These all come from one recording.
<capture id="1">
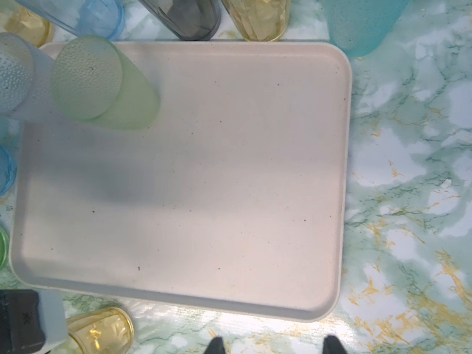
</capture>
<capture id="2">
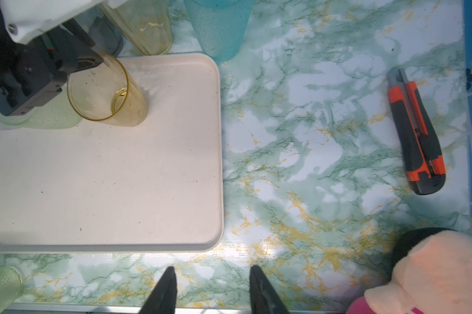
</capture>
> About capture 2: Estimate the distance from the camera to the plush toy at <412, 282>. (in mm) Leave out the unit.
218
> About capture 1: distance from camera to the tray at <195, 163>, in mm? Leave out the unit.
320
